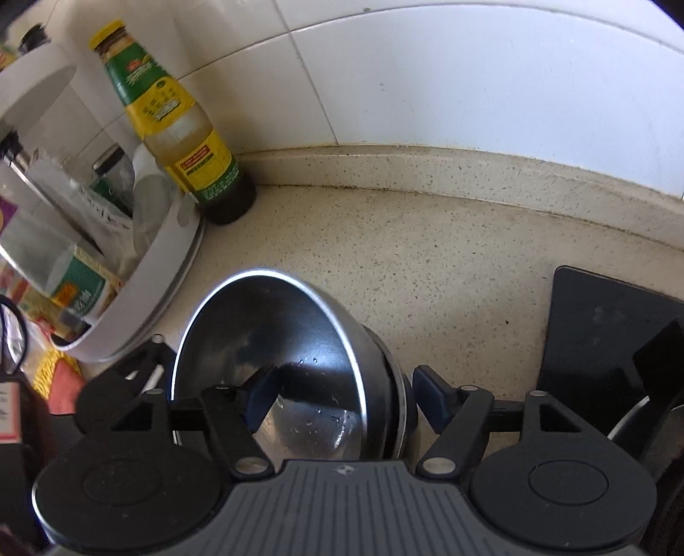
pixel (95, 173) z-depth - 33.7 cm
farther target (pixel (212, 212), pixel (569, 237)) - pixel (212, 212)
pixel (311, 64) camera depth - 20.5 cm
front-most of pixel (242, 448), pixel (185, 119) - pixel (242, 448)
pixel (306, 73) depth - 21.5 cm
